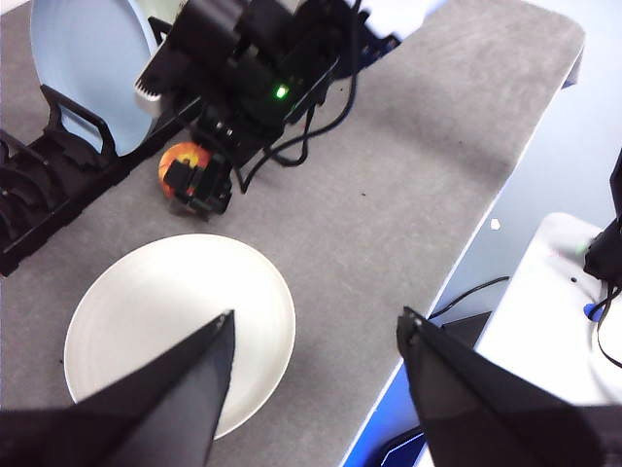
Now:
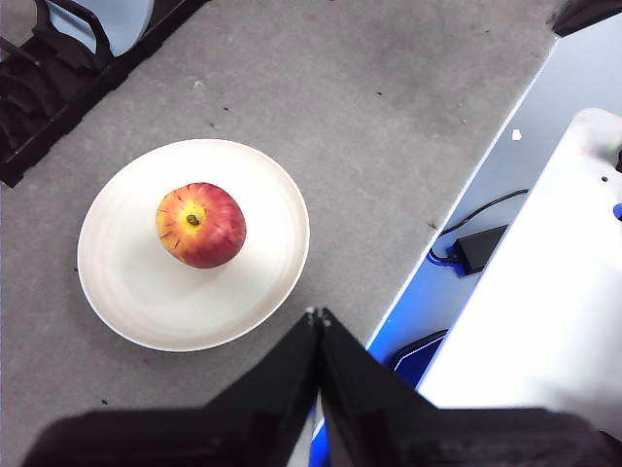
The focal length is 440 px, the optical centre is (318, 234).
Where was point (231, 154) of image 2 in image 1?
[223, 248]
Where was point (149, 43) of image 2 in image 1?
[151, 144]
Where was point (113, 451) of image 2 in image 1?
on the gripper
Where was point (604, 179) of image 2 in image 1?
[574, 280]
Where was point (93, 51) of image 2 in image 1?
[99, 150]
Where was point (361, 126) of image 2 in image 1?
[346, 224]
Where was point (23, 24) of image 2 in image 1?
[35, 123]
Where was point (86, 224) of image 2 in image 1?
[77, 315]
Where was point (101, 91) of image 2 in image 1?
[103, 187]
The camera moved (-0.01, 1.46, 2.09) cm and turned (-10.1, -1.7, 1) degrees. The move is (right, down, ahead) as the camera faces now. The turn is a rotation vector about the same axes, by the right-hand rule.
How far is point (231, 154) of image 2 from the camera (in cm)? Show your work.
Match in image 1: (223, 248)
Lens distortion: small
Corrected for the turn = (223, 248) rotated by (10.1, 1.7, -1) degrees = (235, 172)
Parallax in y = 172 − 154 = 18 px
Pixels from centre = 172 − 234 = -62 px
Depth = (focal length × move down − pixels from centre × move ahead) ÷ parallax = (440 × 1.46 − (-62) × 2.09) ÷ 18 = (642.4 − (-129.58)) ÷ 18 = 771.98 ÷ 18 = 42.9 cm
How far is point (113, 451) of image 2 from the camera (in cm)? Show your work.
Match in image 1: it moves with the camera, so can't triangulate
Depth by eye ≈ 5.2 cm
